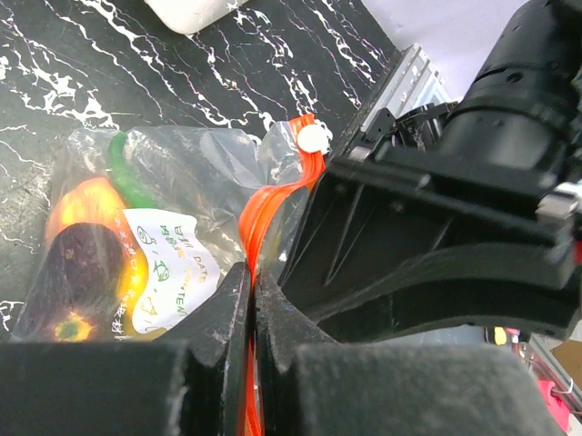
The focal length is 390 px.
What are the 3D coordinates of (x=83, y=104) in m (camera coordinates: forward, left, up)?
(0.362, 0.200, 0.109)

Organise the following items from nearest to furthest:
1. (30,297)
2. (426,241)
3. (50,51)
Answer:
(426,241), (30,297), (50,51)

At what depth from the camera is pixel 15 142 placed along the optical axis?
0.321 m

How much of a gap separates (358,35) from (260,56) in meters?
0.222

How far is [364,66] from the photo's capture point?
64.5 cm

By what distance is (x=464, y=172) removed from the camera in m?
0.157

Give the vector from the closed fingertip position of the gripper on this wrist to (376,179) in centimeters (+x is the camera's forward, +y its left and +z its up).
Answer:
(1.8, -5.0, 3.6)

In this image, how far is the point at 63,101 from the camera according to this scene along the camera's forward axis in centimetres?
35.1

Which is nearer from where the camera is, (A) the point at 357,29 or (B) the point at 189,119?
(B) the point at 189,119

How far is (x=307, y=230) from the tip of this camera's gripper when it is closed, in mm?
47

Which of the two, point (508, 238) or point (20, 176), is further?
point (20, 176)

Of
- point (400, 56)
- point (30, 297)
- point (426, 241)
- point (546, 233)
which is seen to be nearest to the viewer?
point (546, 233)

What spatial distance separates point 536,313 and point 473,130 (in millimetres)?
84

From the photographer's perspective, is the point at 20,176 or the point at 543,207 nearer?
the point at 543,207

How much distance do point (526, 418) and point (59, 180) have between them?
1.256ft

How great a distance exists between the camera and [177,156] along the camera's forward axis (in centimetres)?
40.5

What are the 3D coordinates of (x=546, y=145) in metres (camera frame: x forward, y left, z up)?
(0.169, -0.104, 0.029)

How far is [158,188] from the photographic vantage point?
1.258ft

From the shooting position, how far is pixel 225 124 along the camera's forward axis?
45.8 cm

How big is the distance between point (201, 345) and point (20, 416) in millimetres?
45

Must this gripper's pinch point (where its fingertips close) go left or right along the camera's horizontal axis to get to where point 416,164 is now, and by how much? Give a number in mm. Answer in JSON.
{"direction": "right", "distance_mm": 67}

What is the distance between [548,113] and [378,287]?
0.100m

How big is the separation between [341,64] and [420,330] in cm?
49.9

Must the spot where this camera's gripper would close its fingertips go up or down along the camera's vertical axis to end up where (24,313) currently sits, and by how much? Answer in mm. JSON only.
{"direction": "down", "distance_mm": 59}

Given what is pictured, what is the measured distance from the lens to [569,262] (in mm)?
128

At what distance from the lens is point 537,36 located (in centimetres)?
18.6

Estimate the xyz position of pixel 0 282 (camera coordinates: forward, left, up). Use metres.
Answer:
(0.296, 0.235, -0.052)
